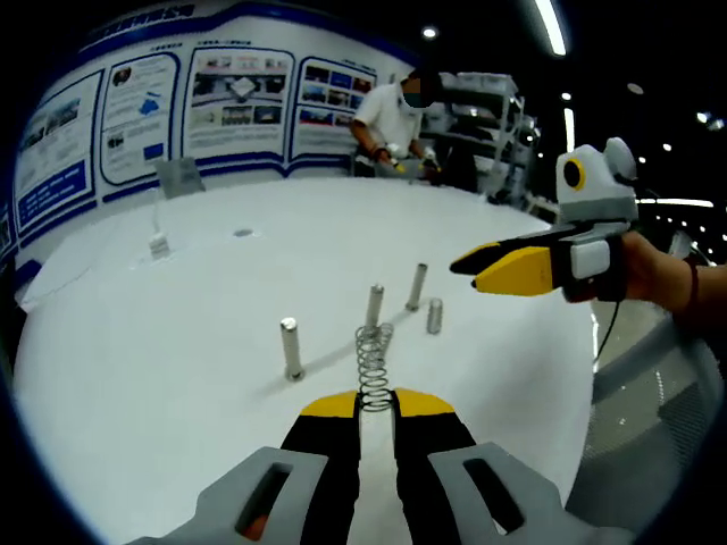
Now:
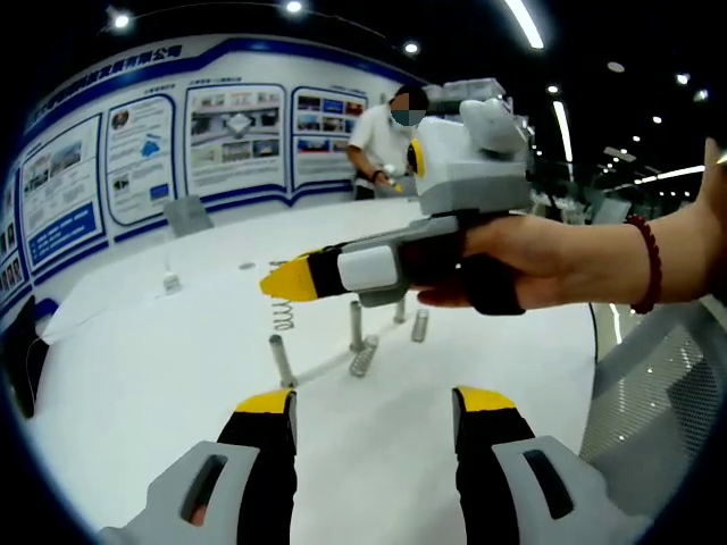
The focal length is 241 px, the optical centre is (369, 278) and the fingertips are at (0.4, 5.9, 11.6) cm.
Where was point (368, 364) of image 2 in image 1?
[384, 355]
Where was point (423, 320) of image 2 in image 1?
[437, 311]
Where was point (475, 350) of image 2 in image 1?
[489, 347]
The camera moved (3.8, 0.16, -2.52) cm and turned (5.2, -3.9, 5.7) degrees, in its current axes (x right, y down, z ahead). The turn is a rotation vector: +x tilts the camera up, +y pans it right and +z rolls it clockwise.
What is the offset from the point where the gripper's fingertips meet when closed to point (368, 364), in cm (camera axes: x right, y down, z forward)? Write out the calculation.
Match in image 1: (384, 355)
Lens distortion: small
With the camera's turn undone = (384, 355) rotated by (-5.2, 3.9, -5.7) degrees = (410, 378)
Disparity in x = 410 - 368 = 42 px
Pixels from centre = 410 - 369 = 41 px
Depth = (focal length * move right - pixels from centre * move ahead) / disparity = (241 * 3.8 - 41 * (-2.52)) / 42 = (915.8 - (-103.32)) / 42 = 1019.12 / 42 = 24.3 cm
Right of the camera ≈ -0.1 cm
Down from the camera ≈ 9.1 cm
From the fingertips = (right, down, depth) - fingertips = (-0.1, 9.1, 24.3) - (0.4, 5.9, 11.6) = (-0.5, 3.2, 12.7) cm
Between the fingers? no
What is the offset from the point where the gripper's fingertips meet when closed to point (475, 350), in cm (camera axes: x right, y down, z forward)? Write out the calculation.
Match in image 1: (489, 347)
Lens distortion: too large to triangulate
Estimated depth ≈ 25.1 cm
Right of the camera ≈ 12.3 cm
Down from the camera ≈ 8.3 cm
From the fingertips = (right, down, depth) - fingertips = (12.3, 8.3, 25.1) - (0.4, 5.9, 11.6) = (11.9, 2.4, 13.5) cm
Between the fingers? no
